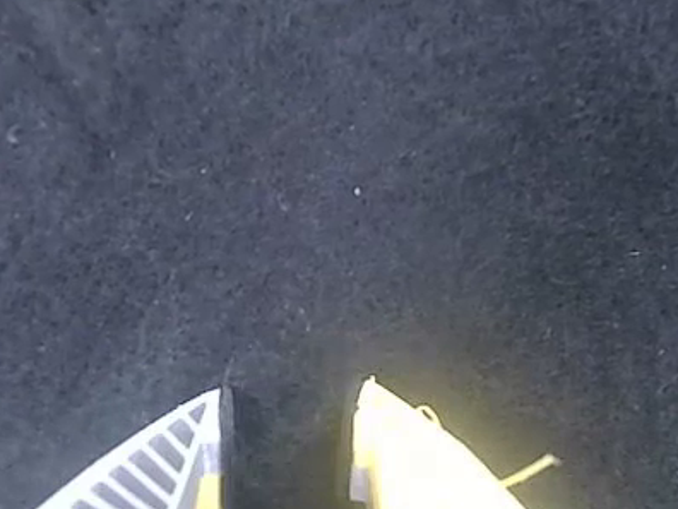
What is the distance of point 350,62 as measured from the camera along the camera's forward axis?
0.121 meters

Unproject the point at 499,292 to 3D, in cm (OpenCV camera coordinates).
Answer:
(2.6, 0.6, 12.9)

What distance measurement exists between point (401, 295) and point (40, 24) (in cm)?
6.7

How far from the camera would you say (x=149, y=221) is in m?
0.117

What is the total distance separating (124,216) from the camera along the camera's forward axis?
0.116 meters

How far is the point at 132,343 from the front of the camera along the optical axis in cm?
11.8

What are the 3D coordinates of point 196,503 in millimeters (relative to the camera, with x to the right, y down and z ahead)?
(-19, 32, 100)

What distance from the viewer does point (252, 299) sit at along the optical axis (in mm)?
121

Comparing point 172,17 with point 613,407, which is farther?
point 613,407

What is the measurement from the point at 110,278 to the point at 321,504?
0.165 ft

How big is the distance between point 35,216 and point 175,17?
3.5 cm

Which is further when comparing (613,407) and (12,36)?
(613,407)

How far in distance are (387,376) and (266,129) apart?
0.044 m

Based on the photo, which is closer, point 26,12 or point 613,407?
point 26,12

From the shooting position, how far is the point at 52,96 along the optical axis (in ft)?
0.368

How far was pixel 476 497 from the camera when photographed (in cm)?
9.9

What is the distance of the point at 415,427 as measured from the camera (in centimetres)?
11.3

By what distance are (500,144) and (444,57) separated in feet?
0.054

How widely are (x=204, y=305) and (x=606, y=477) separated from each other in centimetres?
7.7

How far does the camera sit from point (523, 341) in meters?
0.131

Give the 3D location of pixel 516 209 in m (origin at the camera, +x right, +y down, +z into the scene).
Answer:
(0.029, -0.007, 0.129)
